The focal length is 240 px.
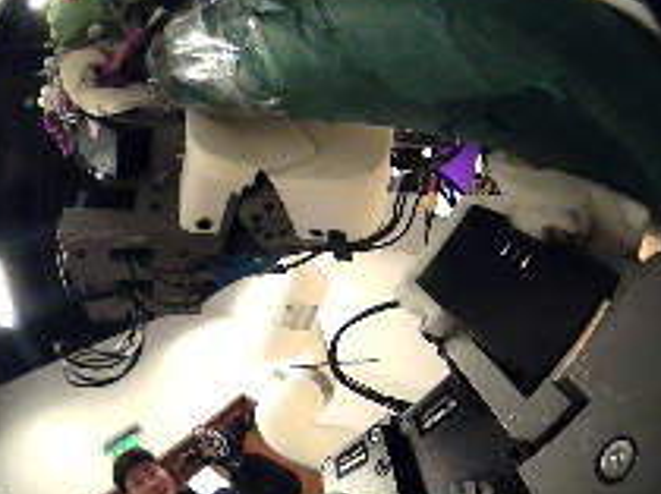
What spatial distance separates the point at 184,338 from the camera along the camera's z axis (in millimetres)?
2090

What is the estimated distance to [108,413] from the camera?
1.20m

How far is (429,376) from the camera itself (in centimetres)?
168.4

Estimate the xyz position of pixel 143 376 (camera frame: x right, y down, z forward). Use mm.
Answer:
(-1735, 1172, 1606)

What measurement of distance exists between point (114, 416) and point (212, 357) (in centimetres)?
109.3

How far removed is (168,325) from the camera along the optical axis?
2.23 meters

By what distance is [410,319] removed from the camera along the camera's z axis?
2077 mm

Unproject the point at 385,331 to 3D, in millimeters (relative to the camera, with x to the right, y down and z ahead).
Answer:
(500, 743, 2017)

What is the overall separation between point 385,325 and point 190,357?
1876 millimetres

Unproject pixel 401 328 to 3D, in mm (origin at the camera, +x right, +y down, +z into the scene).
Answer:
(642, 715, 2017)

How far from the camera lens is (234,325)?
2.29 meters

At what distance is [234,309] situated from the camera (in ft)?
8.16

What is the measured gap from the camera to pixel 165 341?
202.3 cm

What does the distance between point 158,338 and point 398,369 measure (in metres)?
2.42

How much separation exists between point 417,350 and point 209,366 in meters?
1.85

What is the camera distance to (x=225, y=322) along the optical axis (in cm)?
232.6
